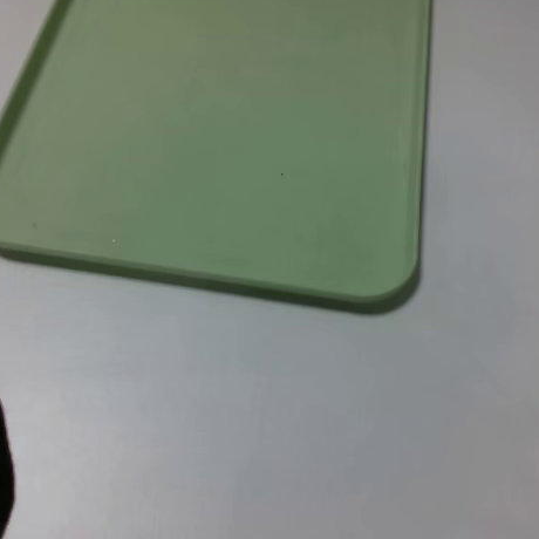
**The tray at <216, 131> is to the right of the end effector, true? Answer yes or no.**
no

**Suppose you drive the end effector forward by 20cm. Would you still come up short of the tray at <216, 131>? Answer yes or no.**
yes

